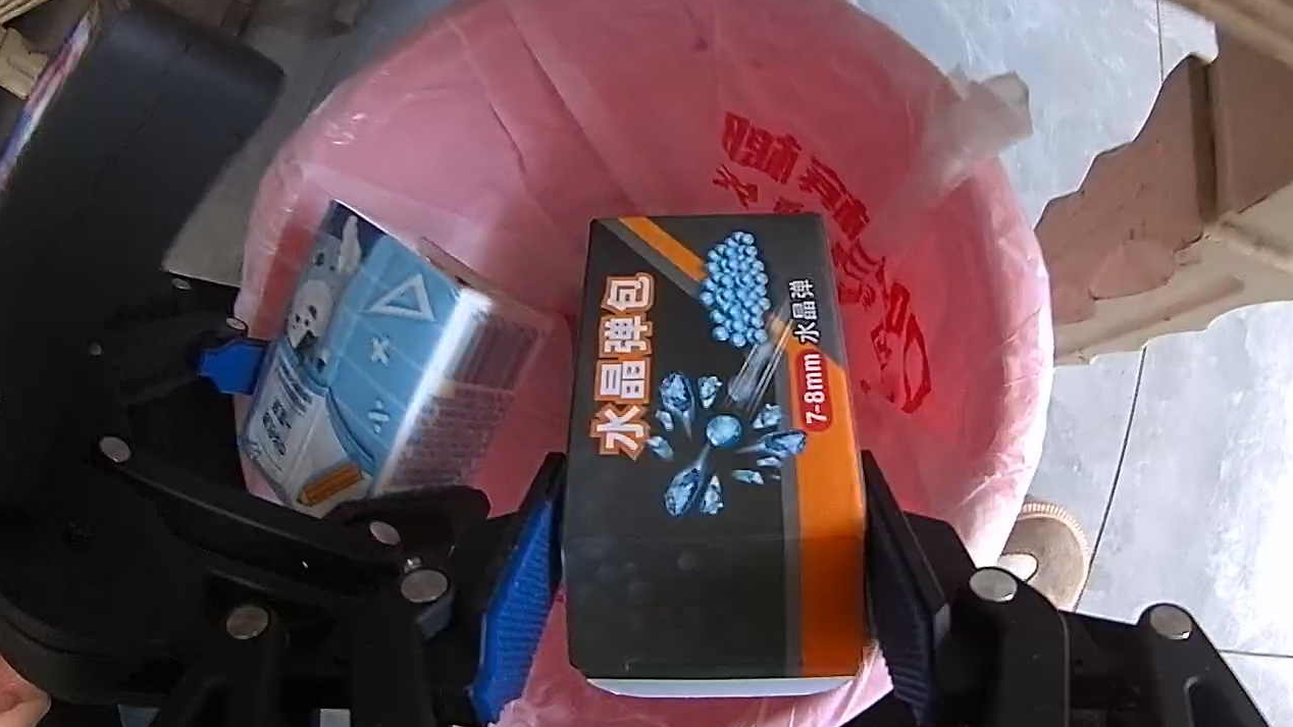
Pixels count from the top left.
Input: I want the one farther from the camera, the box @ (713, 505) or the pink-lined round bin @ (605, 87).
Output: The pink-lined round bin, it's more distant.
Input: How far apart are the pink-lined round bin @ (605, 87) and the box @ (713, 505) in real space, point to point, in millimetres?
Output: Straight line: 189 millimetres.
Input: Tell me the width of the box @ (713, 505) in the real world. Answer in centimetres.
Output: 4.9 centimetres
